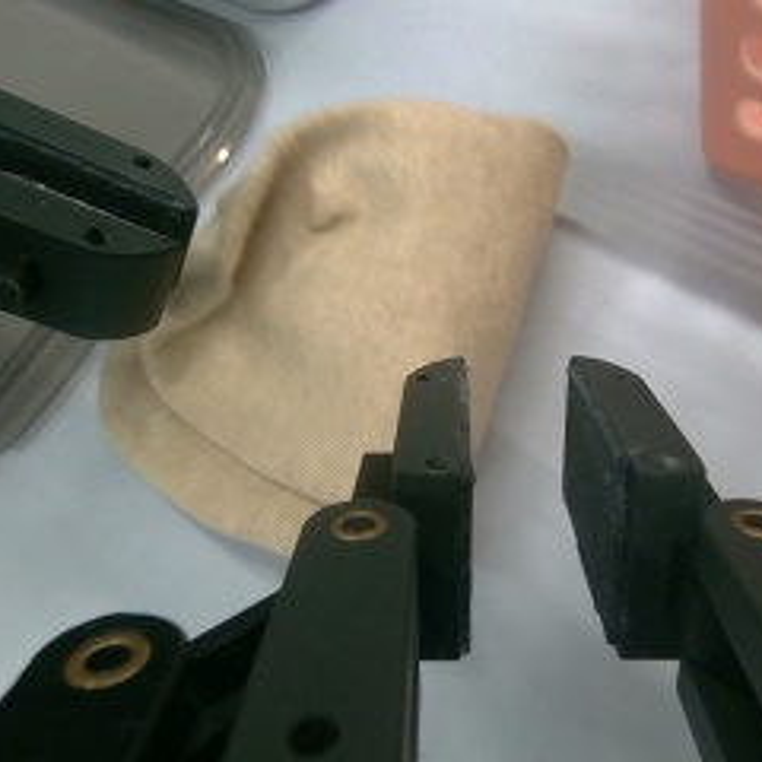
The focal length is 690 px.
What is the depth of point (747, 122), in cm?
13.4
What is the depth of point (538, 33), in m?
0.185
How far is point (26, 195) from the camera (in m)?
0.099
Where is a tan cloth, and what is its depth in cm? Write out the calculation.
Pixel: (357, 271)
Edge pixels: (203, 520), (502, 117)
Span in the image = √((502 − 203)² + (520 − 117)²) = 502 px
True span ≈ 10.2 cm
Distance from the camera = focal length × true span ÷ span in the image = 690 × 10.2 ÷ 502 = 14.0 cm
